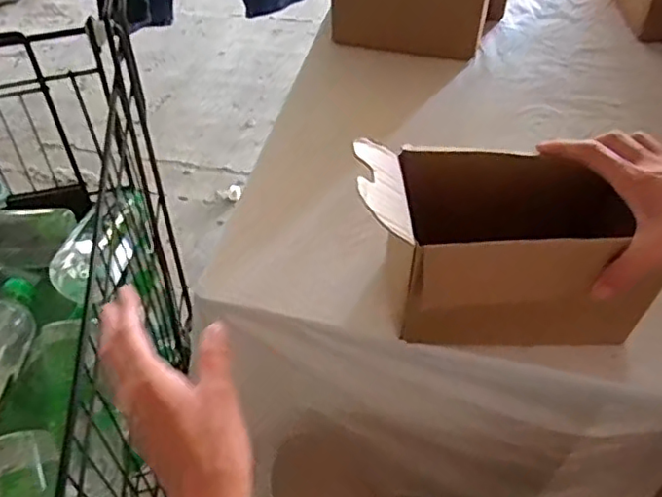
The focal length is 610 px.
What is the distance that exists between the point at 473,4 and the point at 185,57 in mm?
1629

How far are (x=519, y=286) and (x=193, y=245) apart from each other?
115.5 centimetres

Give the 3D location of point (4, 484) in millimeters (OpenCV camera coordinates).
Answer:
(-307, 222, 567)

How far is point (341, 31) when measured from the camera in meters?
0.85

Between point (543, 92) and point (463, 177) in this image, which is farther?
point (543, 92)

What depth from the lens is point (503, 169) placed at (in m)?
0.50

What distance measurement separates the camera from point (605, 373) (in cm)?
52.3

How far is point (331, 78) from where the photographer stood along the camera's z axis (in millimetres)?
886

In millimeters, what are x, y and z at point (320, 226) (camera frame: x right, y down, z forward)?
(-11, -23, 640)

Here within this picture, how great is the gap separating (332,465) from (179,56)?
1848mm

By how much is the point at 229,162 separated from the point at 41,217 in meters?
1.16

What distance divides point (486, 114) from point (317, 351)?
1.205ft

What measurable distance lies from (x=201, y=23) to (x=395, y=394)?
2053mm

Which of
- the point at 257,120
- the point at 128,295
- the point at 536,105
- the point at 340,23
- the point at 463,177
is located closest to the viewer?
the point at 128,295

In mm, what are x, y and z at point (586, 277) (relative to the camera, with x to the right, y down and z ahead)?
(191, 22, 458)

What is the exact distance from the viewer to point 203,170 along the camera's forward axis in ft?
5.80

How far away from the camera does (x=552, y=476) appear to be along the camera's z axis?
2.559 feet

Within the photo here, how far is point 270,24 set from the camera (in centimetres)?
233.5

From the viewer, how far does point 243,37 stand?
2.31 meters

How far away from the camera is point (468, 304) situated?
47.5 cm

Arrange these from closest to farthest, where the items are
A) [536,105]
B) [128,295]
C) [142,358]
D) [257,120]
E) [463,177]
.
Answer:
1. [142,358]
2. [128,295]
3. [463,177]
4. [536,105]
5. [257,120]

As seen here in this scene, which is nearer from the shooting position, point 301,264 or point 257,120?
point 301,264

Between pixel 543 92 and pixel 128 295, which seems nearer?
pixel 128 295
